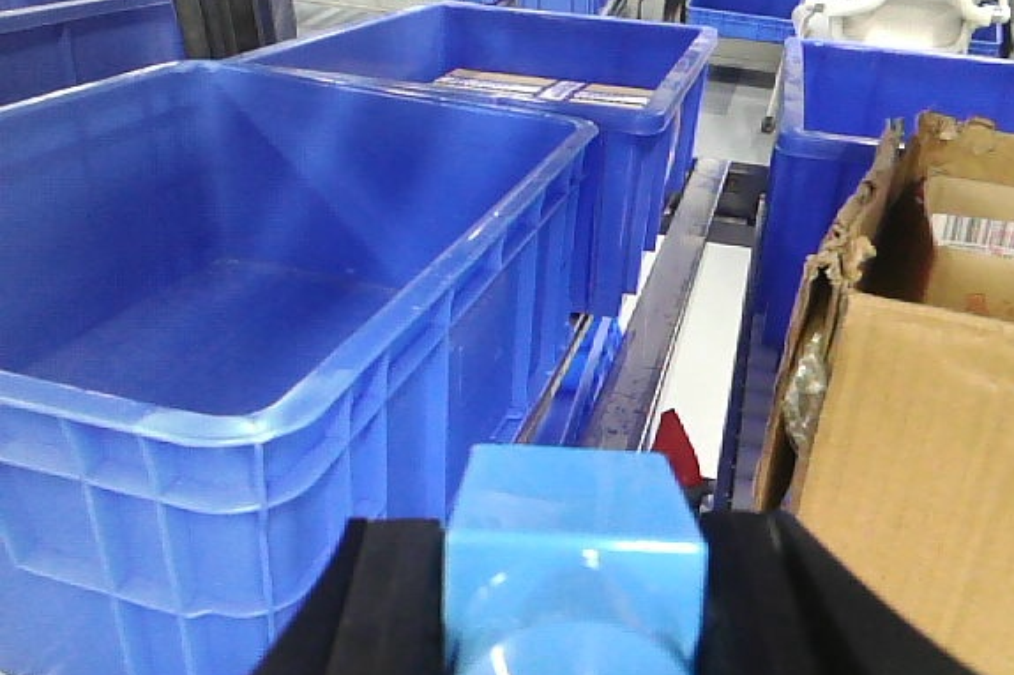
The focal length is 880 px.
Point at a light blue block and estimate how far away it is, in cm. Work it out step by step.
Pixel: (576, 587)
Edges: (442, 621), (702, 621)
Apparent size = 702 − 442 = 260 px
Physical size ≈ 2.9 cm
Distance = focal length × physical size ÷ apparent size = 880 × 2.9 ÷ 260 = 9.8 cm
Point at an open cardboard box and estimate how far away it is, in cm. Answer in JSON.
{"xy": [956, 460], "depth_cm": 30.8}
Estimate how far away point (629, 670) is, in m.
0.089
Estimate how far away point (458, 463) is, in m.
0.472
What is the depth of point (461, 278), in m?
0.397
